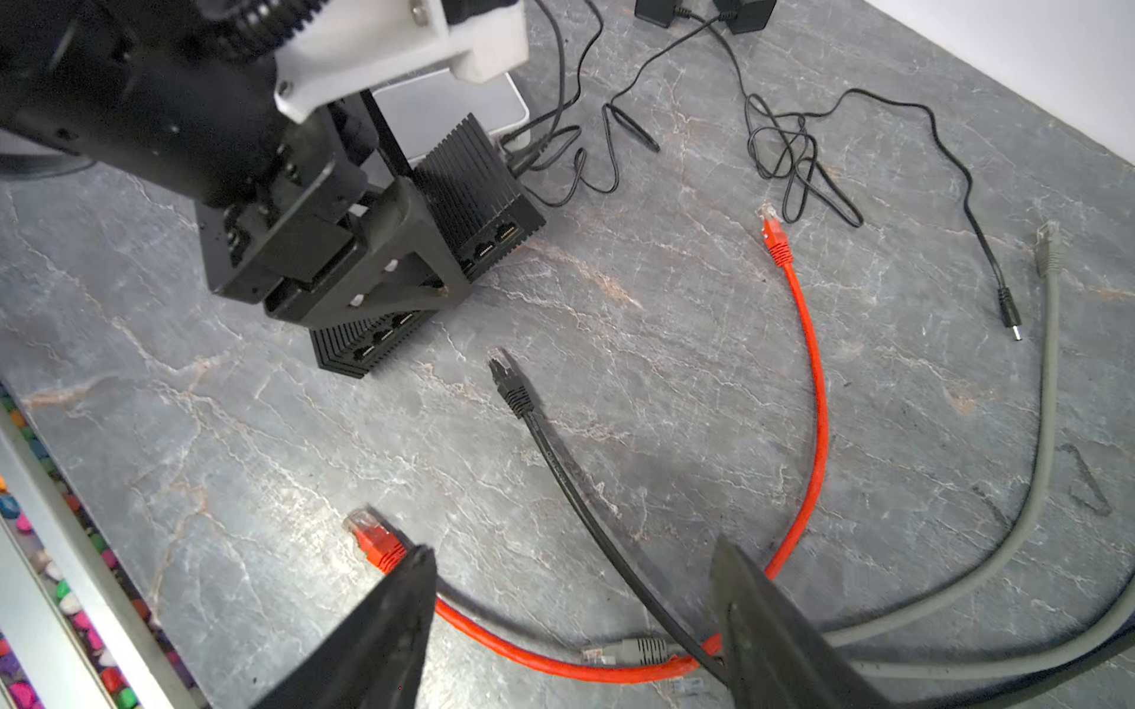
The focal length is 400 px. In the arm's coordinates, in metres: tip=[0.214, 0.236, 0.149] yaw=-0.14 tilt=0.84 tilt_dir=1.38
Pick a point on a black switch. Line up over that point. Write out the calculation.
Black switch: pixel (473, 178)
Spot straight below the gripper: (556, 534)
Offset right in the picture ≈ -0.046 m
Offset up in the picture ≈ 0.161 m
Picture right, in the arm's axes = (cos(yaw), sin(yaw)) = (cos(-0.14), sin(-0.14)) = (0.990, -0.140)
Picture up, in the arm's axes = (-sin(yaw), cos(yaw)) = (0.140, 0.990)
Move = offset right × picture right + offset up × picture up = -0.046 × (0.990, -0.140) + 0.161 × (0.140, 0.990) = (-0.023, 0.166) m
Goal = tip + move = (0.214, 0.236) + (-0.023, 0.166) = (0.191, 0.402) m
Length of the move = √((-0.023)² + 0.166²) = 0.168 m
Lined up before the move (within 0.02 m)? 0.168 ≥ 0.02, so no
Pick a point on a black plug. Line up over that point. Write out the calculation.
Black plug: pixel (510, 380)
Spot straight below the gripper: (556, 534)
Offset right in the picture ≈ -0.028 m
Offset up in the picture ≈ 0.080 m
Picture right, in the arm's axes = (cos(yaw), sin(yaw)) = (cos(-0.14), sin(-0.14)) = (0.990, -0.140)
Picture up, in the arm's axes = (-sin(yaw), cos(yaw)) = (0.140, 0.990)
Move = offset right × picture right + offset up × picture up = -0.028 × (0.990, -0.140) + 0.080 × (0.140, 0.990) = (-0.017, 0.083) m
Goal = tip + move = (0.214, 0.236) + (-0.017, 0.083) = (0.197, 0.319) m
Length of the move = √((-0.017)² + 0.083²) = 0.085 m
Lined up before the move (within 0.02 m)? 0.085 ≥ 0.02, so no
